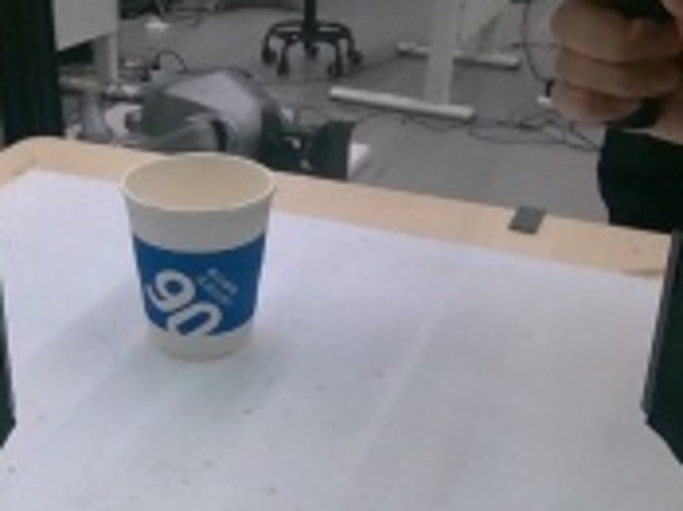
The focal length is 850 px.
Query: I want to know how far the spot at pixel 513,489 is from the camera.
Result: 14.9 inches
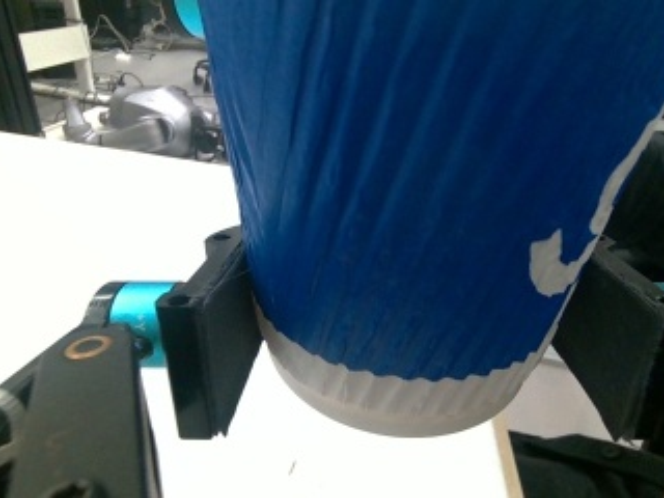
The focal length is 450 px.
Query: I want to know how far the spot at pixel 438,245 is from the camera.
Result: 2.6 inches
